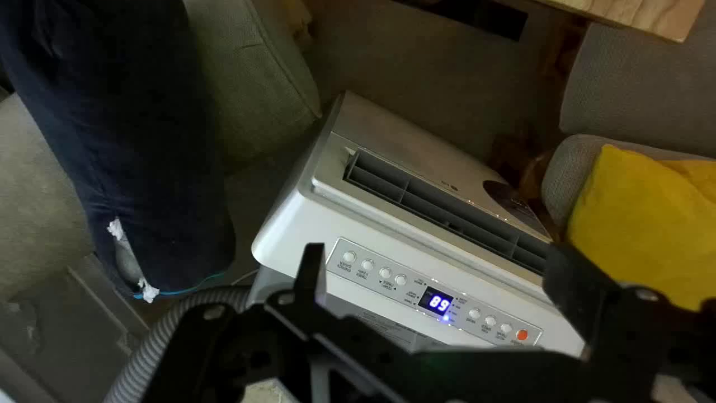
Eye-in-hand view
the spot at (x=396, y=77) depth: 120 centimeters
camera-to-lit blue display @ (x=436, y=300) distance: 54 centimeters
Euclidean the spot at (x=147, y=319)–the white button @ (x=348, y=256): 118 centimeters
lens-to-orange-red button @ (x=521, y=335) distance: 56 centimeters
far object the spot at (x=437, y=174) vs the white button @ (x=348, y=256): The spot at (x=437, y=174)
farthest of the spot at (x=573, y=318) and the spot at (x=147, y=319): The spot at (x=147, y=319)
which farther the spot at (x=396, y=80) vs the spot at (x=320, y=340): The spot at (x=396, y=80)
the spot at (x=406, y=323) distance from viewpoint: 54 centimeters
